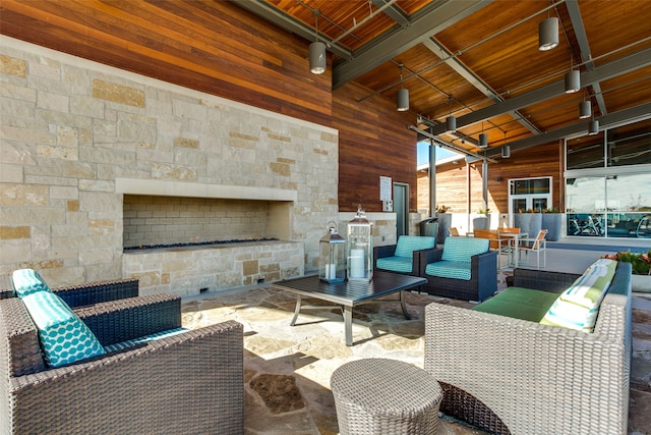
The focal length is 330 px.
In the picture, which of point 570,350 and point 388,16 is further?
point 388,16

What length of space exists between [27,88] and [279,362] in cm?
354

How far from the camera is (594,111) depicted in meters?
11.0

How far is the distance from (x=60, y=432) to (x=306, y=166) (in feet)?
16.8

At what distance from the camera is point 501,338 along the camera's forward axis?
5.16ft

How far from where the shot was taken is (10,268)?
3.18 m

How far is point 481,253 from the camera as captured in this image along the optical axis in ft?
13.9

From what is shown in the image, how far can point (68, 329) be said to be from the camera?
1218 millimetres

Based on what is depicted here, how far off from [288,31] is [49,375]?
5792 millimetres

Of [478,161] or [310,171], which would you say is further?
[478,161]

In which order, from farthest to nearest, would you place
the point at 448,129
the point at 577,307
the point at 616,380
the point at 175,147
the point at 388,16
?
1. the point at 448,129
2. the point at 388,16
3. the point at 175,147
4. the point at 577,307
5. the point at 616,380

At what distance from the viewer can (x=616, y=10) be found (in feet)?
17.9

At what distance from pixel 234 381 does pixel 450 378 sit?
111 cm

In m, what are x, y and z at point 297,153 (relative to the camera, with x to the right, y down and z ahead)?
(-0.48, -1.11, 5.75)

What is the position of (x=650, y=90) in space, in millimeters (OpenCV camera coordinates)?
(8960, -3506, 9172)

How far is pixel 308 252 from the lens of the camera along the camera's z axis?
5898mm

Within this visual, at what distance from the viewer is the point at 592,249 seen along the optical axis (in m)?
9.98

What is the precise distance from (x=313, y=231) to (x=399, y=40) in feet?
11.5

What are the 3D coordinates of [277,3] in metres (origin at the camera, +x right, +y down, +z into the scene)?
(-0.72, -3.19, 4.97)

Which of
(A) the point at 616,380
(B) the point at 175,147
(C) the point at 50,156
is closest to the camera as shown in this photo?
(A) the point at 616,380

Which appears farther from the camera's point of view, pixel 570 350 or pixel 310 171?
pixel 310 171

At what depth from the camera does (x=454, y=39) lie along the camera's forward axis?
20.0 feet

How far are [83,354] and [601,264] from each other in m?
3.04
